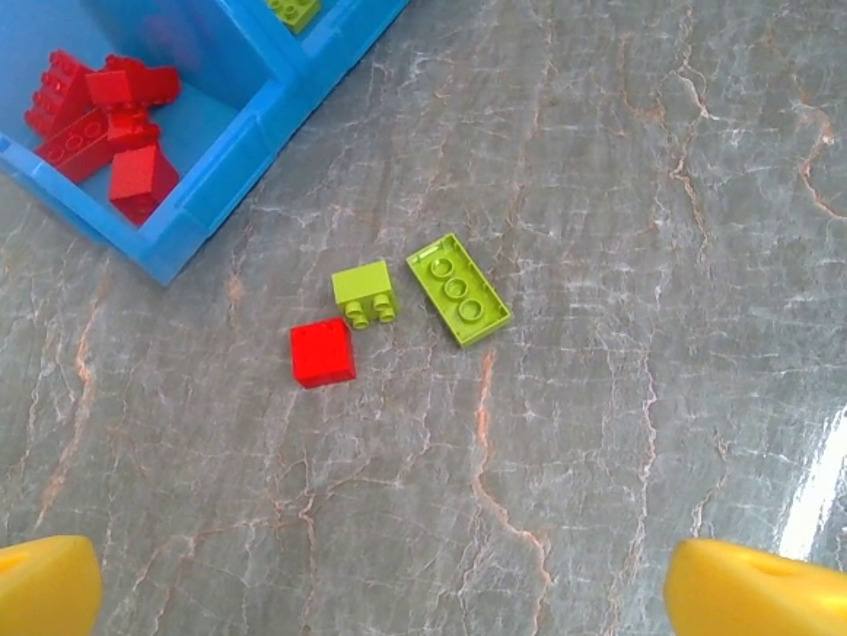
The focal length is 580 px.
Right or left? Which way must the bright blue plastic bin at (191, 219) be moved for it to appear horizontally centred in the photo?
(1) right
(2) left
1
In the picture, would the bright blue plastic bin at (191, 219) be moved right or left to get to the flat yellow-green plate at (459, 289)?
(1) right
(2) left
1
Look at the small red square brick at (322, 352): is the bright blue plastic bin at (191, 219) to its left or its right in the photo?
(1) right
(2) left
2
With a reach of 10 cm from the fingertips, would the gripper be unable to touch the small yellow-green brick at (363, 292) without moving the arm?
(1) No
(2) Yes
2
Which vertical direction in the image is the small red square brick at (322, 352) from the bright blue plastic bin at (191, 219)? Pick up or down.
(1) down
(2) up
1
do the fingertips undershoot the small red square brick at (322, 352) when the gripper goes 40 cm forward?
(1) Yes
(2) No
2
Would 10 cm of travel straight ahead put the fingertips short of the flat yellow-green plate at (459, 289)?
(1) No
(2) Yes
2
